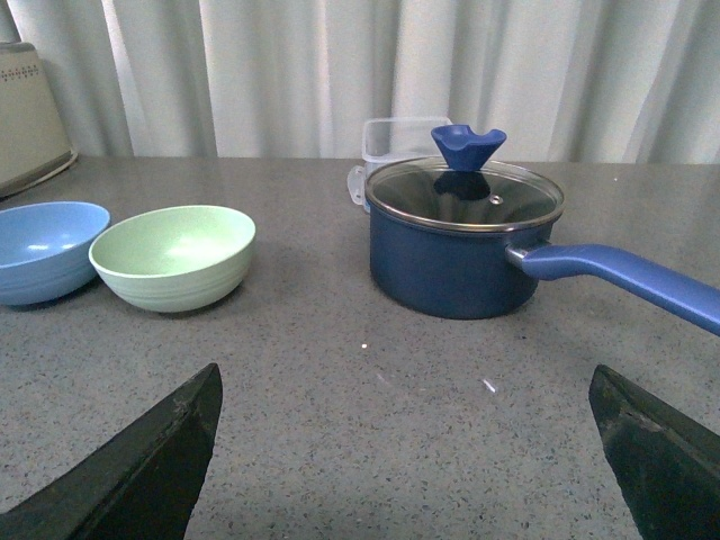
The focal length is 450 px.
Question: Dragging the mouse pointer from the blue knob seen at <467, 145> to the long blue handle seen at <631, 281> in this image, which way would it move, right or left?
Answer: Right

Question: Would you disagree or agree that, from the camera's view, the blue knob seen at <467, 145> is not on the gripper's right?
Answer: Disagree

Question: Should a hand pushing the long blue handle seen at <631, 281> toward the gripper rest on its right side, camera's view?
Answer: Yes

